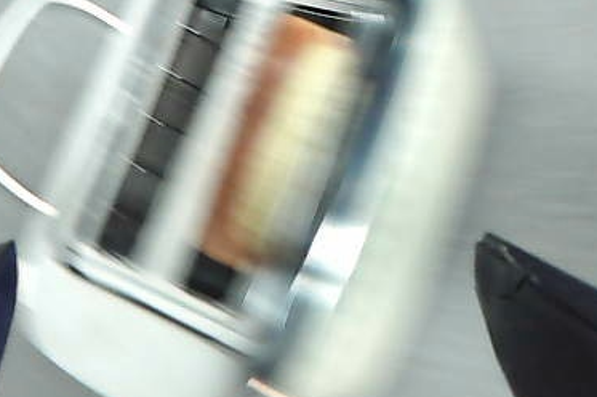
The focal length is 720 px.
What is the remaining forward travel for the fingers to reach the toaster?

17.0 centimeters

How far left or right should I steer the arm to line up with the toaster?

0.7 centimeters to the left

